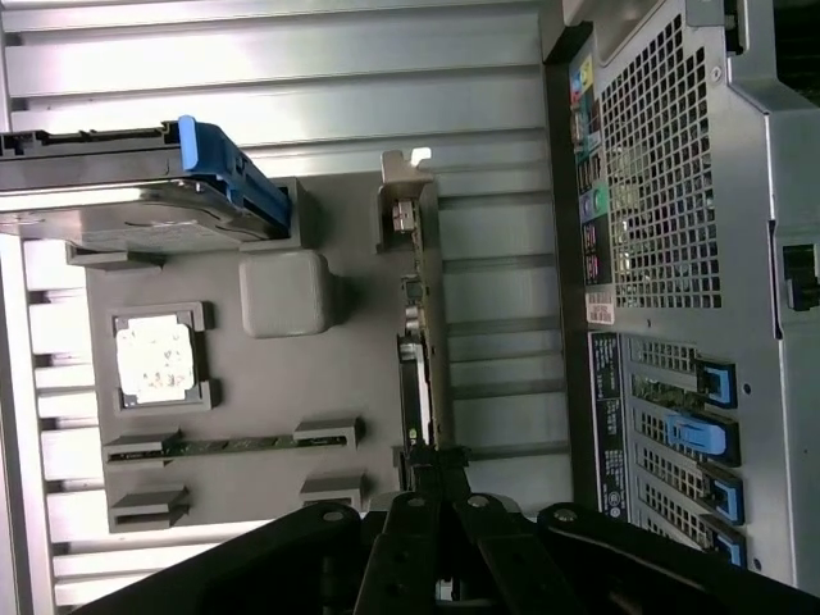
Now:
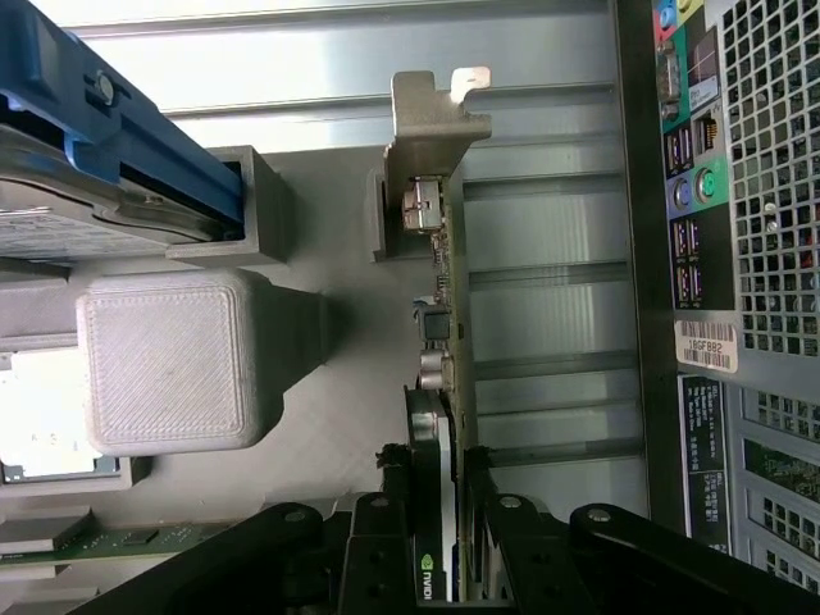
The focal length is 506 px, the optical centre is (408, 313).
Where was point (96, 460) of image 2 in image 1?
[186, 391]
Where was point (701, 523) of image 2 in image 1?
[605, 436]
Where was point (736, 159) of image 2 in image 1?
[610, 185]
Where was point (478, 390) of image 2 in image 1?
[450, 344]
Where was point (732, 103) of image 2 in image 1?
[607, 148]
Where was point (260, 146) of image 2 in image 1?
[296, 172]
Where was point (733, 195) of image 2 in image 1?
[609, 208]
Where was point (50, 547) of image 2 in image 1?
[160, 448]
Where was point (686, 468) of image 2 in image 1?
[594, 397]
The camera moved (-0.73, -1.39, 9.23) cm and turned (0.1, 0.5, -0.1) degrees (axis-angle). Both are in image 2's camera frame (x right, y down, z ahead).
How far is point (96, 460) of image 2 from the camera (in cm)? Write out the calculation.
Match in image 1: (186, 391)
Lens distortion: small
With the camera's turn undone = (186, 391) rotated by (-0.1, -0.5, 0.1) degrees = (181, 392)
Shift in x = 181 - 96 = 85 px
Pixels from centre = 181 - 408 = -227 px
Depth = (focal length * move right - pixels from centre * move ahead) / shift = (506 * (-0.73) - (-227) * 9.23) / 85 = (-369.38 - (-2095.21)) / 85 = 1725.83 / 85 = 20.3 cm
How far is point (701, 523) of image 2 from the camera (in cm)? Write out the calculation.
Match in image 1: (605, 436)
Lens distortion: small
With the camera's turn undone = (605, 436) rotated by (-0.1, -0.5, 0.1) degrees = (600, 437)
Shift in x = 600 - 701 = -101 px
Pixels from centre = 600 - 408 = 192 px
Depth = (focal length * move right - pixels from centre * move ahead) / shift = (506 * (-0.73) - 192 * 9.23) / (-101) = (-369.38 - 1772.16) / (-101) = -2141.54 / (-101) = 21.2 cm
